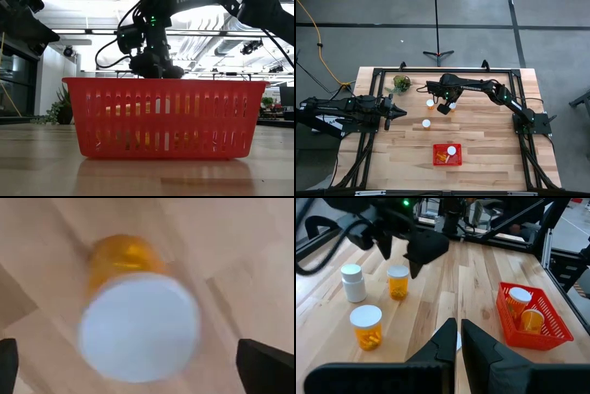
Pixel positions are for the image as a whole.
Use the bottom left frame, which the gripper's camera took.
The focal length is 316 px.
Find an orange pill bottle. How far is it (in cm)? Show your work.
Position in the image: (137, 310)
Edge pixels: (89, 302), (199, 320)
Span in the image = √((199 - 89)² + (320 - 302)²) = 111 px
Actual span ≈ 4.2 cm
Distance = focal length · actual span / span in the image = 316 · 4.2 / 111 = 12.0 cm
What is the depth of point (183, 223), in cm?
16.6
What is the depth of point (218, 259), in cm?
17.7
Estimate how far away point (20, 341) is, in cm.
19.6
